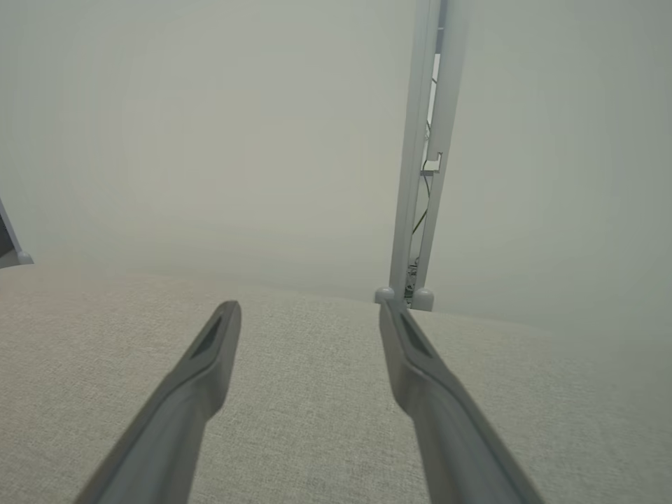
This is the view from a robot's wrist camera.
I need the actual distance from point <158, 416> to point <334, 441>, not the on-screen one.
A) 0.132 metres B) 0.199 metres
B
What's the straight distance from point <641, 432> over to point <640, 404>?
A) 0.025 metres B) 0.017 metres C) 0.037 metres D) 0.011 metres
C
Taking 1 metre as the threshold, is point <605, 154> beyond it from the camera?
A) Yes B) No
B
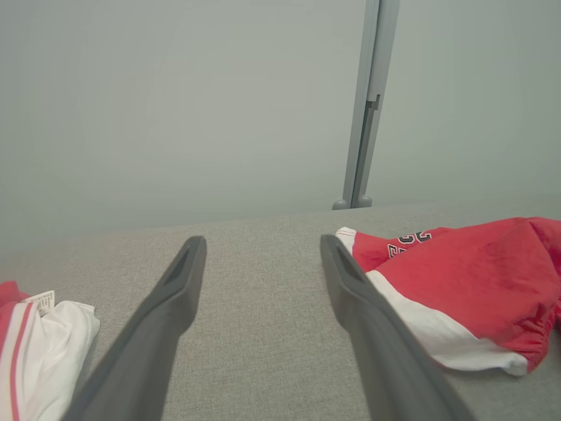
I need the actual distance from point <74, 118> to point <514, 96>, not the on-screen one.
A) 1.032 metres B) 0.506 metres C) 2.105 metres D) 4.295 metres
A
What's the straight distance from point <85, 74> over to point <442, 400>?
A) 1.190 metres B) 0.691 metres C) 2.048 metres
B
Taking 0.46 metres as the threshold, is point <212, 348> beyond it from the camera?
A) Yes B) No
B
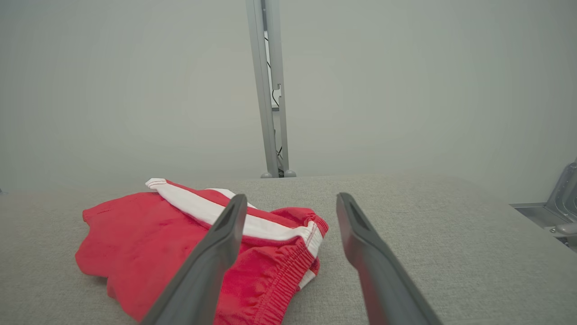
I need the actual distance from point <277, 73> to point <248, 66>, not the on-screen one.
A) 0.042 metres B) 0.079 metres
B
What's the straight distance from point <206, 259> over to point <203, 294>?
0.010 metres.
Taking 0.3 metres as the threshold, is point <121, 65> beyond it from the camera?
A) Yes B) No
A
